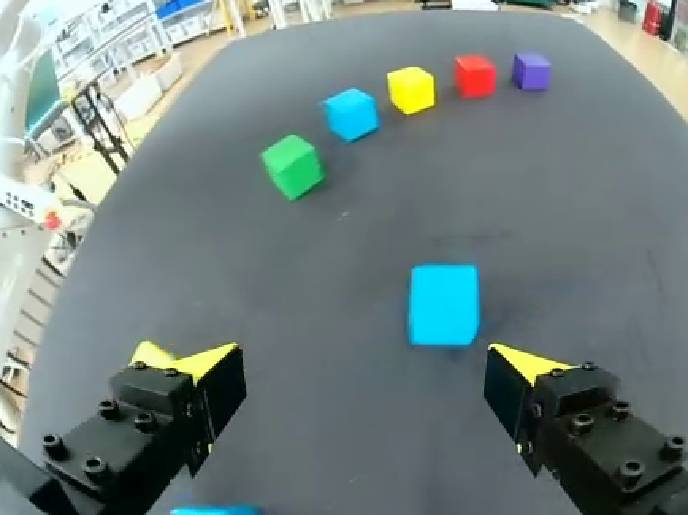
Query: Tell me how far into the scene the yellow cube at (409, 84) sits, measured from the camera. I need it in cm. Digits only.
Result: 26.8
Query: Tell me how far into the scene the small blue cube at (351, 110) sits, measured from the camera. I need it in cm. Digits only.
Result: 25.3
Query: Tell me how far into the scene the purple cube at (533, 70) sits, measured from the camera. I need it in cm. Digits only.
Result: 28.0
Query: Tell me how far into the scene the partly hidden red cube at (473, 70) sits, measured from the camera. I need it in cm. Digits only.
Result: 27.6
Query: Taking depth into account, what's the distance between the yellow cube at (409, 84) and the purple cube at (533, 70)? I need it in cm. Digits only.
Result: 13.3
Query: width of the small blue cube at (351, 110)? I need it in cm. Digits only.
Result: 4.1
